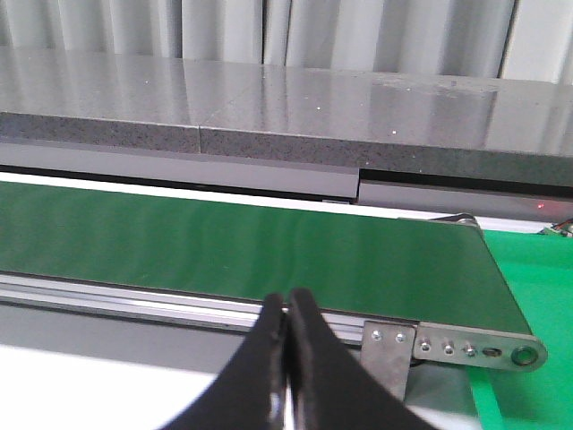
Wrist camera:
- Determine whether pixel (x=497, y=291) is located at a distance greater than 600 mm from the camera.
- No
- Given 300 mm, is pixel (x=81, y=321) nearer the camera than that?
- No
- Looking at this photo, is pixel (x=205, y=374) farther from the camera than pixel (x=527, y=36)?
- No
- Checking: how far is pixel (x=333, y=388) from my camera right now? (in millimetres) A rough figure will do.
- 71 mm
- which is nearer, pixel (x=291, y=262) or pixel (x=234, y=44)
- Pixel (x=291, y=262)
